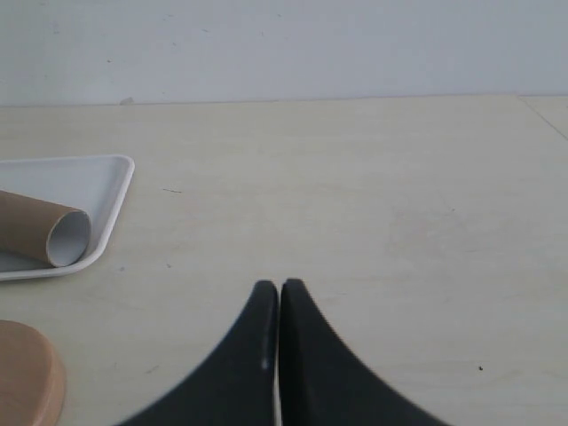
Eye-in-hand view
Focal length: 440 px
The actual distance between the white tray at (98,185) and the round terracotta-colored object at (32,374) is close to 0.245m.
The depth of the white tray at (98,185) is 0.484m.
